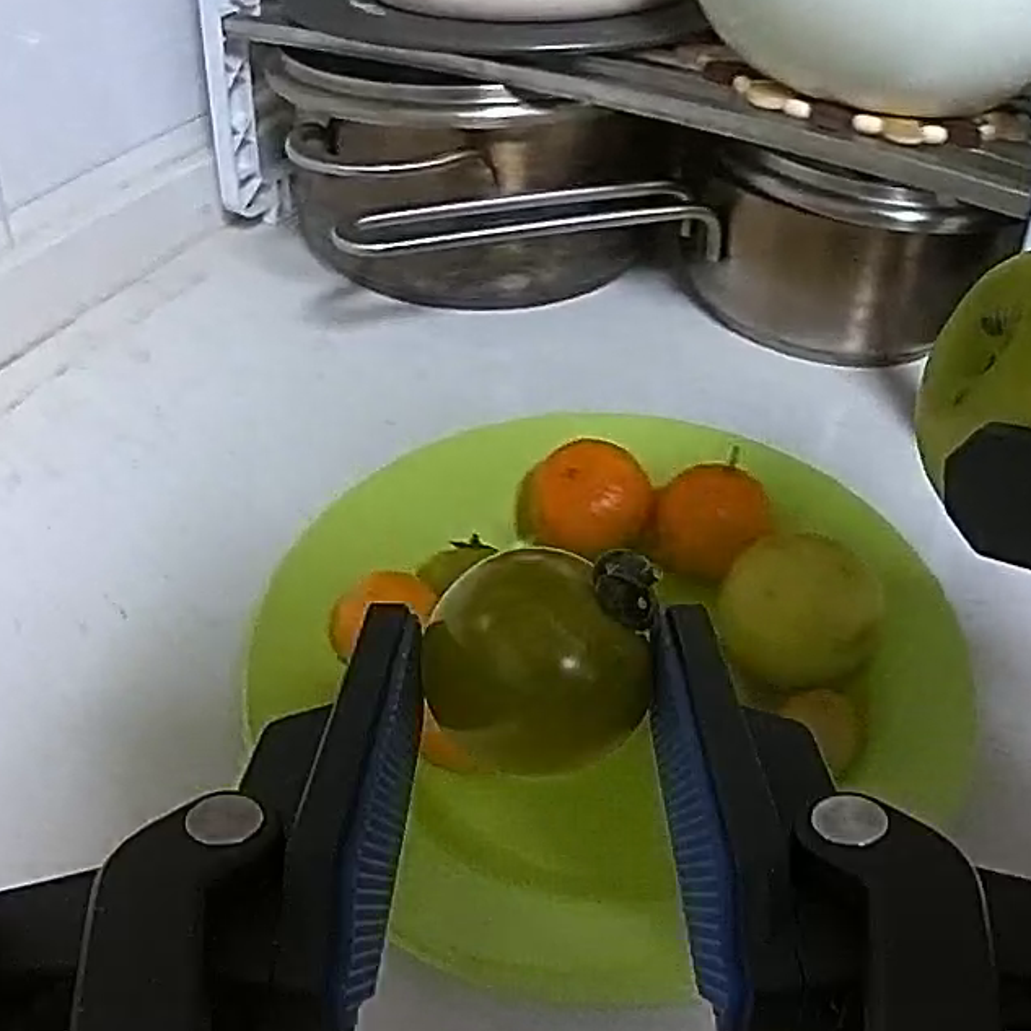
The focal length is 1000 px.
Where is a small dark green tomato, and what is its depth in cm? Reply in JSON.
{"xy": [531, 658], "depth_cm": 10.9}
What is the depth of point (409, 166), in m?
0.380
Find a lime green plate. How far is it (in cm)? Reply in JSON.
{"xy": [906, 740], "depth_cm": 26.5}
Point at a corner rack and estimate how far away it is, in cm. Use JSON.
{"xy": [645, 56], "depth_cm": 39.6}
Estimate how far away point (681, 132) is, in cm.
45.0
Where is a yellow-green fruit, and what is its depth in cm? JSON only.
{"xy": [800, 609], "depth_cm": 27.1}
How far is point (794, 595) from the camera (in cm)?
27.3
